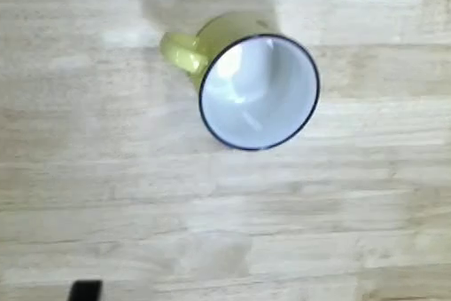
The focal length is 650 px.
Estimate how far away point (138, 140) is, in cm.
60.9
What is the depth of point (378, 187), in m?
0.671
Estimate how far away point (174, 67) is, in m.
0.573
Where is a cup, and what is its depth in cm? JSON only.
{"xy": [258, 93], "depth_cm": 58.6}
